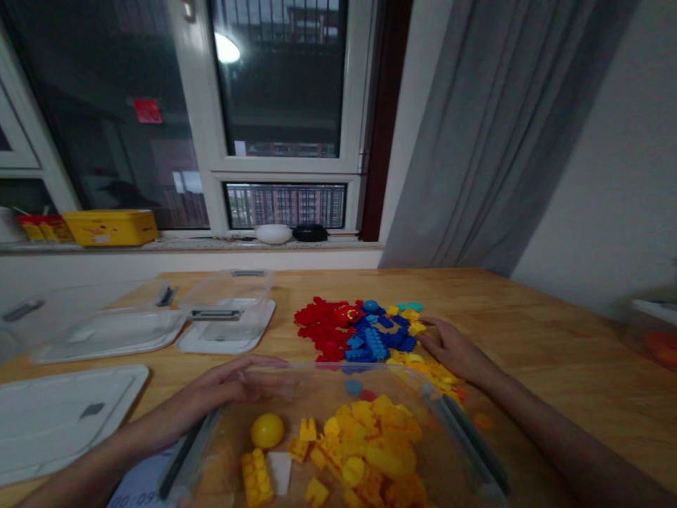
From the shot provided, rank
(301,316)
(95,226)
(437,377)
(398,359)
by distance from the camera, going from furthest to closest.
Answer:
(95,226) > (301,316) > (398,359) > (437,377)

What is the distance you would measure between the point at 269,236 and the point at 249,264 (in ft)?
0.549

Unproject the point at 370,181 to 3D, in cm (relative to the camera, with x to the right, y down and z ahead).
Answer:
(10.9, -34.3, 81.5)

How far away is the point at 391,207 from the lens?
858mm

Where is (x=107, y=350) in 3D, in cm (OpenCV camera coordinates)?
(-44.8, 25.0, 39.5)

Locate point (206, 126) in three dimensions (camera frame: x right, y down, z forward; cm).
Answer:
(-45.4, -58.5, 73.9)

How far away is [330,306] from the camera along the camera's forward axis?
0.596 metres

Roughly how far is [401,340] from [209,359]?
366 millimetres

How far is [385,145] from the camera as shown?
0.776 meters

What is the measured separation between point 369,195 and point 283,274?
1.649 feet

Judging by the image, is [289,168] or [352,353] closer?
[352,353]

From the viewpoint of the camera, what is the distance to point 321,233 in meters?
0.881

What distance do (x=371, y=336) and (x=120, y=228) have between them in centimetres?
88.8

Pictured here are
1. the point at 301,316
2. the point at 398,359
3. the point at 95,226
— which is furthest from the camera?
the point at 95,226

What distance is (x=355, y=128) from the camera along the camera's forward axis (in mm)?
840

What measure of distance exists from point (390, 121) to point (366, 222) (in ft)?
1.409

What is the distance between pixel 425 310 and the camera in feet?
2.139

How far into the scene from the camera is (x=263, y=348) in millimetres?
443

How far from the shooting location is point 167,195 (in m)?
2.833

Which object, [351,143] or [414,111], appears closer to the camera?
[414,111]

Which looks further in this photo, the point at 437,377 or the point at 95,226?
the point at 95,226

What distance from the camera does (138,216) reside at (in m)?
0.727

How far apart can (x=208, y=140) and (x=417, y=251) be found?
0.952 metres
